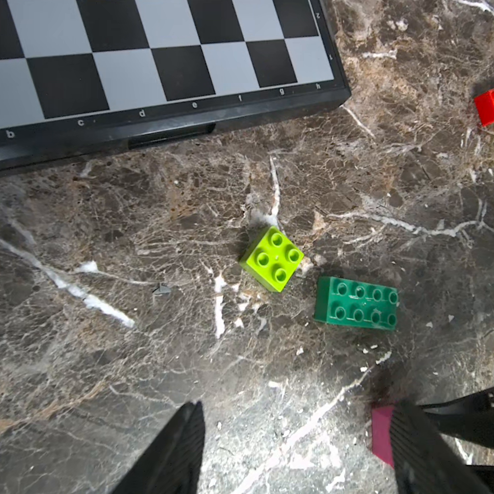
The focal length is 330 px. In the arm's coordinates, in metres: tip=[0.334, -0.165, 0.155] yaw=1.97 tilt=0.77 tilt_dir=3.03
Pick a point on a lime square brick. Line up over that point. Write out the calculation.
Lime square brick: pixel (272, 259)
Spot straight below the gripper: (201, 346)
Error right in the picture ≈ 0.041 m
Error up in the picture ≈ 0.053 m
Picture right, in the arm's axes = (cos(yaw), sin(yaw)) = (cos(1.97), sin(1.97)) = (-0.389, 0.921)
Picture up, in the arm's axes = (-sin(yaw), cos(yaw)) = (-0.921, -0.389)
Move = error right × picture right + error up × picture up = 0.041 × (-0.389, 0.921) + 0.053 × (-0.921, -0.389) = (-0.065, 0.017) m
New position = tip + move = (0.334, -0.165) + (-0.065, 0.017) = (0.269, -0.148) m
Distance to move = √((-0.065)² + 0.017²) = 0.067 m
Lined up to begin with (within 0.02 m)? 0.067 ≥ 0.02, so no
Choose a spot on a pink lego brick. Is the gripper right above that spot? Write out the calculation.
Pink lego brick: pixel (380, 411)
Spot straight below the gripper: (201, 346)
Error right in the picture ≈ 0.140 m
Error up in the picture ≈ -0.055 m
Picture right, in the arm's axes = (cos(yaw), sin(yaw)) = (cos(1.97), sin(1.97)) = (-0.389, 0.921)
Picture up, in the arm's axes = (-sin(yaw), cos(yaw)) = (-0.921, -0.389)
Move = error right × picture right + error up × picture up = 0.140 × (-0.389, 0.921) + (-0.055) × (-0.921, -0.389) = (-0.004, 0.150) m
New position = tip + move = (0.334, -0.165) + (-0.004, 0.150) = (0.330, -0.015) m
Distance to move = √((-0.004)² + 0.150²) = 0.150 m
Lined up (within 0.02 m)? 0.150 ≥ 0.02, so no
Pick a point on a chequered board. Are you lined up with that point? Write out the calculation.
Chequered board: pixel (0, 34)
Spot straight below the gripper: (201, 346)
Error right in the picture ≈ -0.114 m
Error up in the picture ≈ 0.154 m
Picture right, in the arm's axes = (cos(yaw), sin(yaw)) = (cos(1.97), sin(1.97)) = (-0.389, 0.921)
Picture up, in the arm's axes = (-sin(yaw), cos(yaw)) = (-0.921, -0.389)
Move = error right × picture right + error up × picture up = -0.114 × (-0.389, 0.921) + 0.154 × (-0.921, -0.389) = (-0.097, -0.165) m
New position = tip + move = (0.334, -0.165) + (-0.097, -0.165) = (0.237, -0.330) m
Distance to move = √((-0.097)² + (-0.165)²) = 0.191 m
Lined up (within 0.02 m)? 0.191 ≥ 0.02, so no
